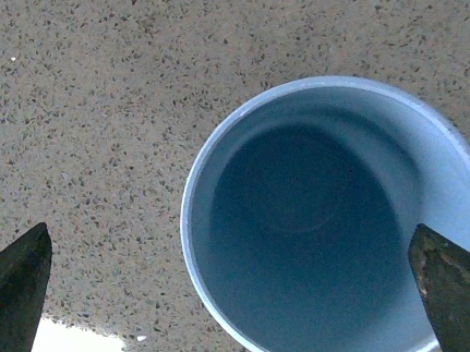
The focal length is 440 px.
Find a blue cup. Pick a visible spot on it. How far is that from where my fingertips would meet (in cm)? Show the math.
Where the fingertips would meet: pixel (224, 239), depth ≈ 10.2 cm
Blue cup: pixel (313, 184), depth ≈ 21.0 cm
Forward = object depth − fingertip depth = 21.0 − 10.2 = 10.8 cm
Right of the fingertips ≈ 5.3 cm
Down from the fingertips ≈ -0.4 cm
Straight-line distance = √(forward² + right² + down²) = √(10.8² + 5.3² + (-0.4)²) = 12.0 cm
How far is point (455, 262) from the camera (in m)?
0.085
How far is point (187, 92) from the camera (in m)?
0.219
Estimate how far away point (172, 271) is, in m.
0.220
